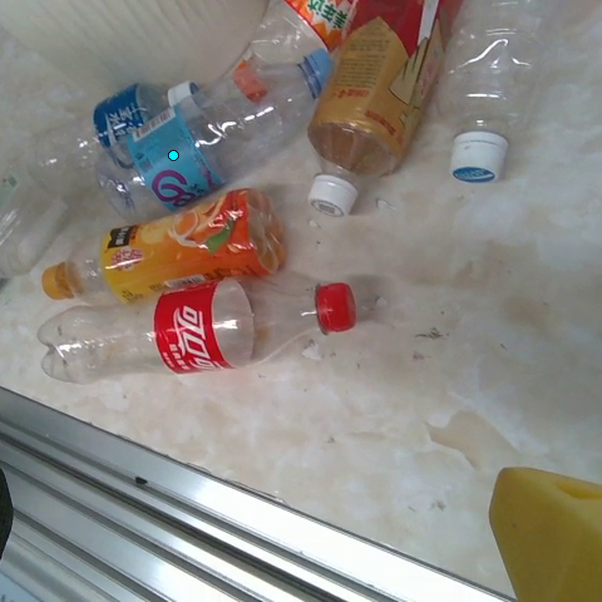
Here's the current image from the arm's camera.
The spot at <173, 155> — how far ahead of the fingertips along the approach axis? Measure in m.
0.304 meters
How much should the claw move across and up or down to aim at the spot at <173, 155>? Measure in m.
left by 0.053 meters / up by 0.015 meters
